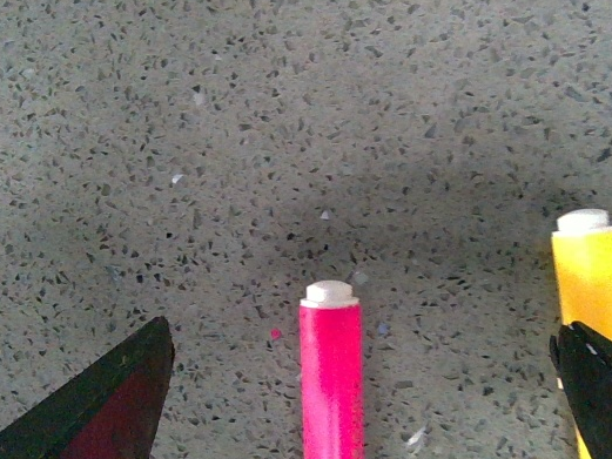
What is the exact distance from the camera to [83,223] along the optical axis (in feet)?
0.470

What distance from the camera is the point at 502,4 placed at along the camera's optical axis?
0.426 ft

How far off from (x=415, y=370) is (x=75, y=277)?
0.340ft

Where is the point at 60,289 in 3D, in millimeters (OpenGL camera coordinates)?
(-74, -18, -143)

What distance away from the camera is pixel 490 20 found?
13.0 centimetres

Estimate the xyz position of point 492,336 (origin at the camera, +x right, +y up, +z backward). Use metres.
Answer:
(0.051, -0.029, -0.125)

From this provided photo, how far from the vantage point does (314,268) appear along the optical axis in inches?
5.25

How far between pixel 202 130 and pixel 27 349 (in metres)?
0.085

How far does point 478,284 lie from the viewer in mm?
127

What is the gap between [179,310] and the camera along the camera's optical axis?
0.138 m

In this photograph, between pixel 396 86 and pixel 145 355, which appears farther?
pixel 396 86

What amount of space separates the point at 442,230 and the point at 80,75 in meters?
0.119

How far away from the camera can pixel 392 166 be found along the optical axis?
0.432 ft

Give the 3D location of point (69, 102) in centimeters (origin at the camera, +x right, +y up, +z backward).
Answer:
(-7.3, 3.9, -14.6)

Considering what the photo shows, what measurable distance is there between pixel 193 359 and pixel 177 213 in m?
0.043

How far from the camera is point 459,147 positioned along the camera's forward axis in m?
0.129

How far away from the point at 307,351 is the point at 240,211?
44 millimetres

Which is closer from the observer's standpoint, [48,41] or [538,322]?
[538,322]

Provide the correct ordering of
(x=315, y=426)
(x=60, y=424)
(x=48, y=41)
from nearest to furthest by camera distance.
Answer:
(x=60, y=424)
(x=315, y=426)
(x=48, y=41)

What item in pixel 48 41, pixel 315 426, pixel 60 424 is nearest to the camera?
pixel 60 424

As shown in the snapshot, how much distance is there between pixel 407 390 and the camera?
5.03 inches

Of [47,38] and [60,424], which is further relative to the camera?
[47,38]
